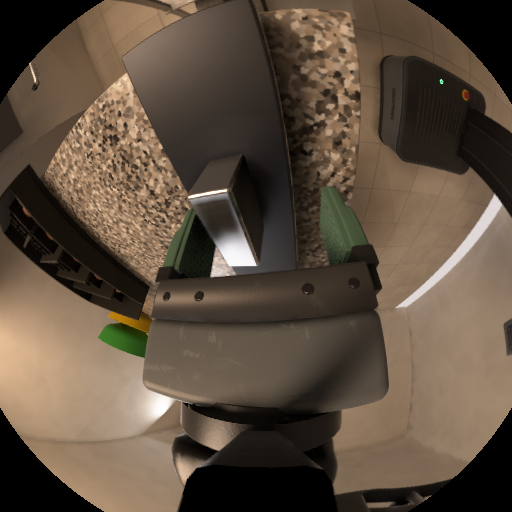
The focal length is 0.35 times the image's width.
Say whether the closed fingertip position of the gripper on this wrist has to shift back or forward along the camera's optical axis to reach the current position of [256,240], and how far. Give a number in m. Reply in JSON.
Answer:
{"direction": "back", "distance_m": 0.021}

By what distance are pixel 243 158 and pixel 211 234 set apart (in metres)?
0.044

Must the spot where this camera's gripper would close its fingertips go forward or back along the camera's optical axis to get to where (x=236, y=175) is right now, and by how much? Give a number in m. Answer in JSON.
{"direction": "back", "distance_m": 0.053}

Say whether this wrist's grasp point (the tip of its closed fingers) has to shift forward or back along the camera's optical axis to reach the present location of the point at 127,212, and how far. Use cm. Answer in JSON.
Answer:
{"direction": "forward", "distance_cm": 4.4}

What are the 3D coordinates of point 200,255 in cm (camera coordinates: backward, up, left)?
(-11.8, 0.0, 3.8)

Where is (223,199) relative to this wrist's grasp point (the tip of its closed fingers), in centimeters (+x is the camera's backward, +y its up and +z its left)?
(5.6, -0.6, 1.8)

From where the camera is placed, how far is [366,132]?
612 millimetres

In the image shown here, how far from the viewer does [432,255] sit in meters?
1.233

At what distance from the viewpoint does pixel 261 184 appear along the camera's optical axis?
10.1 cm

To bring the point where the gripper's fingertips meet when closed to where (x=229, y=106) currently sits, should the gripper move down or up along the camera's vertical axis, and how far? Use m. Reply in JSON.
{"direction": "up", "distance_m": 0.040}

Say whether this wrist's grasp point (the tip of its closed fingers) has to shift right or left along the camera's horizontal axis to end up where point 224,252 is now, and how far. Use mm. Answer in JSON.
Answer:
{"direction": "left", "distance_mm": 23}

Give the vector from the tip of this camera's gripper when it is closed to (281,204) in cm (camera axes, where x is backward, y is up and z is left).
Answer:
(1.6, 0.4, -1.2)

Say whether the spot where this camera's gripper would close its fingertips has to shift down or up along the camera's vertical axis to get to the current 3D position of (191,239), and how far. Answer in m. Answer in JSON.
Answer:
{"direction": "down", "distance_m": 0.019}

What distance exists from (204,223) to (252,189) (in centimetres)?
3.6

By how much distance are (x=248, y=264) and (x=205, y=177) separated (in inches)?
2.32

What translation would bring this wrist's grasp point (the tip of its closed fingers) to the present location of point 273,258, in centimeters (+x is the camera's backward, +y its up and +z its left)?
(-3.8, -3.2, -1.2)

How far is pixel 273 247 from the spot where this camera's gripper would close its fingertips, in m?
0.034

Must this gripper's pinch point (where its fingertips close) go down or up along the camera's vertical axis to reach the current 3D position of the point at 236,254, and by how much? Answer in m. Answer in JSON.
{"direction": "down", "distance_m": 0.029}

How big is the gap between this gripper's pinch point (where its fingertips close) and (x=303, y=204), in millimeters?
41

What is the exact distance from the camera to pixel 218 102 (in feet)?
0.201
